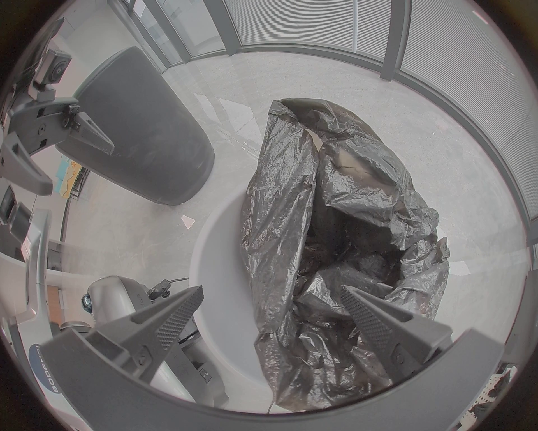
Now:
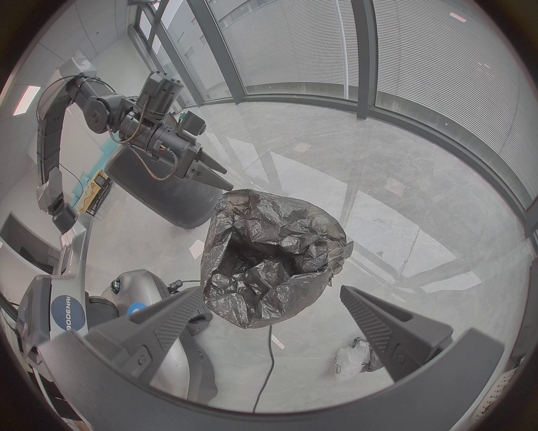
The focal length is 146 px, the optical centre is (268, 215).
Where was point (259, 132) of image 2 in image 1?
[261, 82]
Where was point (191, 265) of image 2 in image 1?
[179, 253]
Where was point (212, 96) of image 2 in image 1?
[201, 51]
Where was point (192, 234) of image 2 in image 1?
[177, 212]
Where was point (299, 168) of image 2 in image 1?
hidden
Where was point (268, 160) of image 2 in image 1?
hidden
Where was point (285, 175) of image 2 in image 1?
hidden
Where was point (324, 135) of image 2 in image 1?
[345, 91]
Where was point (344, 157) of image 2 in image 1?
[373, 119]
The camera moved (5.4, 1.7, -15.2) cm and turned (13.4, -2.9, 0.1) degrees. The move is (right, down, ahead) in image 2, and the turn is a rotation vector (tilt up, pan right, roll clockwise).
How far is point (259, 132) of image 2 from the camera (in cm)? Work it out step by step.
Same point in image 1: (261, 82)
Lens distortion: too large to triangulate
Estimated depth ~ 93.8 cm
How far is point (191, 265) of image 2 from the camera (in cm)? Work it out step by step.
Same point in image 1: (179, 253)
Lens distortion: too large to triangulate
Estimated depth ~ 55.4 cm
